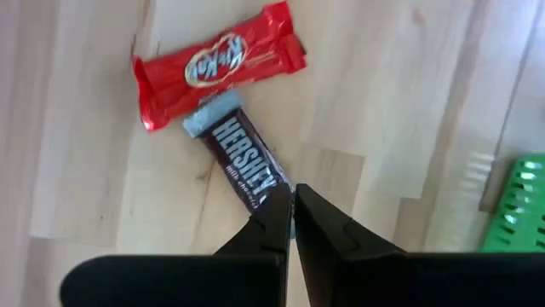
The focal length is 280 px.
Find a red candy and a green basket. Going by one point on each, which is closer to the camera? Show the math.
Red candy: pixel (256, 51), depth: about 14.1 cm
Green basket: pixel (515, 234), depth: about 16.3 cm
Depths: 14.1 < 16.3
Answer: red candy
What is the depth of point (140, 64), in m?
0.13
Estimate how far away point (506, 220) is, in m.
0.17
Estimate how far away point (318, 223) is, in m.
0.07
